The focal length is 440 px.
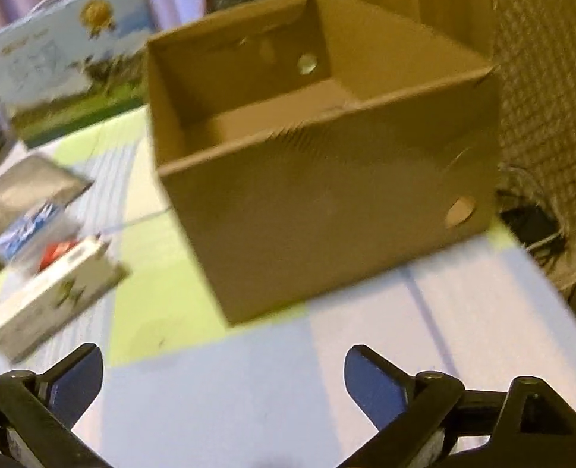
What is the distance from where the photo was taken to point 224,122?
0.53 metres

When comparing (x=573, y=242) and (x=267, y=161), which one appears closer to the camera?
(x=267, y=161)

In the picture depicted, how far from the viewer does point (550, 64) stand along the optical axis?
650mm

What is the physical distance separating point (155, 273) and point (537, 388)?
0.33 meters

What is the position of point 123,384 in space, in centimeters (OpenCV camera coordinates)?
(-11.1, 10.4, 27.9)

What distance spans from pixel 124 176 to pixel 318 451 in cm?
38.8

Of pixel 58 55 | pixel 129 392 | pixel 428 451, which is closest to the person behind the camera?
pixel 428 451

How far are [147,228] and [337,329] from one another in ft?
0.72

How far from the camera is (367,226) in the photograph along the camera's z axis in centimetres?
27.9

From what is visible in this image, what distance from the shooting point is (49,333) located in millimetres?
327

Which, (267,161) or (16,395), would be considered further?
(267,161)

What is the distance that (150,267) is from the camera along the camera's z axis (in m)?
0.37

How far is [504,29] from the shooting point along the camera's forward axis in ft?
2.41

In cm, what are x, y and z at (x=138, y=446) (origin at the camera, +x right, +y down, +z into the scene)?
(-8.9, 13.1, 24.0)

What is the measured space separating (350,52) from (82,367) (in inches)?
17.73

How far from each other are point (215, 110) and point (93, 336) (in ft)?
1.10

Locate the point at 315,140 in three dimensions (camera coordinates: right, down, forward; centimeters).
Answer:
(1.5, -4.9, 23.0)

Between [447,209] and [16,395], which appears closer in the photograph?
[16,395]

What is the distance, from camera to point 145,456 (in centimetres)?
23.4

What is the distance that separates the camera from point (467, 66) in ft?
0.86

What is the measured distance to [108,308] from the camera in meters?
0.34

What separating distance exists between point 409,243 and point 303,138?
11.8 centimetres

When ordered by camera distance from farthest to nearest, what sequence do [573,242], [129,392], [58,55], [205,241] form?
[573,242] > [58,55] > [129,392] > [205,241]
